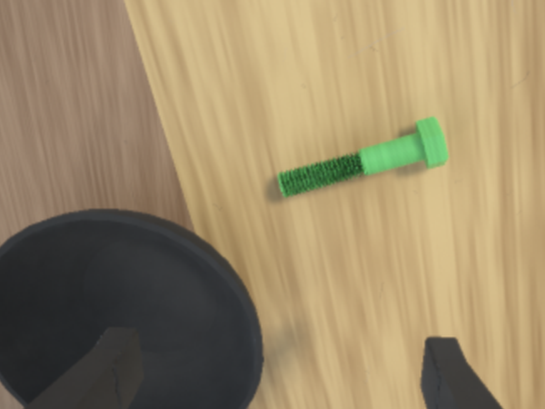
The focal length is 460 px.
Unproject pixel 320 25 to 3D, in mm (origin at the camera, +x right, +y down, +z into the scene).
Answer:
(19, -72, 180)

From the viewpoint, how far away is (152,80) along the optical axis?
19.8cm

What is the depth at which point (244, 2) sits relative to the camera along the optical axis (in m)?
0.180

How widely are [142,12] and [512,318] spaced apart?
0.219 meters

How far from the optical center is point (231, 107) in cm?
19.8

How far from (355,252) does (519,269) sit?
77 mm

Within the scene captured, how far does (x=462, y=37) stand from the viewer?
0.174 metres

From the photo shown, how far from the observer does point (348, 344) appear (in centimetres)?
23.8

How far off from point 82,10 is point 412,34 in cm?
13.4

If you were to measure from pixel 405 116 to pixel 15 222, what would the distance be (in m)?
0.192

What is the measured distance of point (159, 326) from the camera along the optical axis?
24.3 centimetres

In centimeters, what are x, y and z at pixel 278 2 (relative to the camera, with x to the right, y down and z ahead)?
(0.3, -8.0, 17.9)

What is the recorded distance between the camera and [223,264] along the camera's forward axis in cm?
18.6

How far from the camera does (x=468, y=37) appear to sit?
174 millimetres

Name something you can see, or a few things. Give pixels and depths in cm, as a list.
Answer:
- bowl (124, 284): 23.6 cm
- bolt (371, 159): 18.3 cm
